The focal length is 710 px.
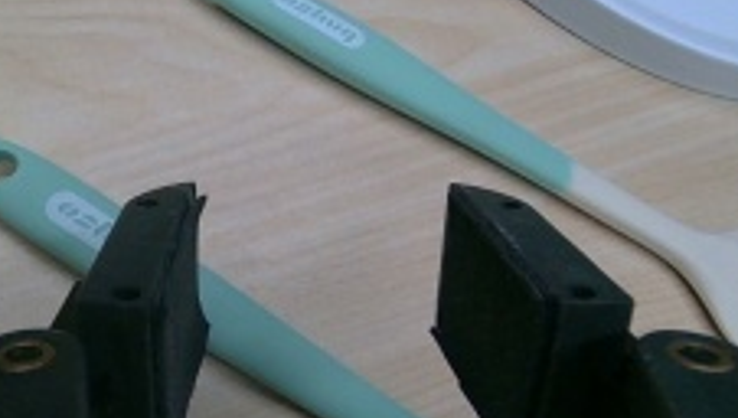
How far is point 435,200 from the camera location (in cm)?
16.8

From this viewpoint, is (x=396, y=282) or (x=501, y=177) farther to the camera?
(x=501, y=177)

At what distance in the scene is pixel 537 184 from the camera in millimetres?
180

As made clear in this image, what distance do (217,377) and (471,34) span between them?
120 millimetres

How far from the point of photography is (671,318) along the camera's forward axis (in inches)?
6.95

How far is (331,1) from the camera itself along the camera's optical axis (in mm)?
188

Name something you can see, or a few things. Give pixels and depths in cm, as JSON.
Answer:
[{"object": "teal-handled spatula", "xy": [435, 99], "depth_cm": 17.5}, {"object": "teal-handled brush", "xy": [305, 360], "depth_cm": 13.2}]

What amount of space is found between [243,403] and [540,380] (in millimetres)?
65

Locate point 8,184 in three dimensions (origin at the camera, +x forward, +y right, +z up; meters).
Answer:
(0.126, -0.068, 0.005)

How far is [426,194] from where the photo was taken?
16.8 centimetres

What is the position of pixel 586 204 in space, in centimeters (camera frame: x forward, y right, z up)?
(18.0, 5.2, 0.1)

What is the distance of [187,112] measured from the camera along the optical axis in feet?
0.509

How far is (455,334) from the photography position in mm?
108

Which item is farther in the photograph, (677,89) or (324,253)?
(677,89)

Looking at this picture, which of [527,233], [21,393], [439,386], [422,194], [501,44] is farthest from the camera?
[501,44]

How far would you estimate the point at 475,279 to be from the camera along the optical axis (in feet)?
0.328

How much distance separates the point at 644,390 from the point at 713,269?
0.125 meters
